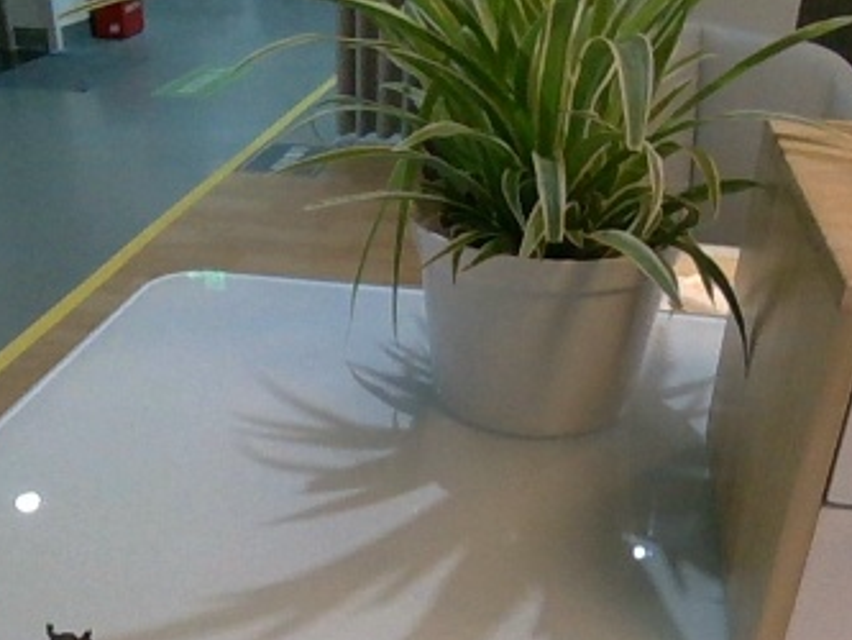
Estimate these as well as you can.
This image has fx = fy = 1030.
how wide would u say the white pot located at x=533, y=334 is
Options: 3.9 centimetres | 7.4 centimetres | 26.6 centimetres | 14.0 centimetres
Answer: 14.0 centimetres
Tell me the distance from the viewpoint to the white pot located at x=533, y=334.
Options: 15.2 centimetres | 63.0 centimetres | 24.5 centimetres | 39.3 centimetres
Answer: 63.0 centimetres
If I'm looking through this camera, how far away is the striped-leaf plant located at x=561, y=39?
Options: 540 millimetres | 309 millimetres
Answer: 540 millimetres
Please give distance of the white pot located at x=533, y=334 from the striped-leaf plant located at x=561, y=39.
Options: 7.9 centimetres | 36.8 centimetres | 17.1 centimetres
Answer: 17.1 centimetres
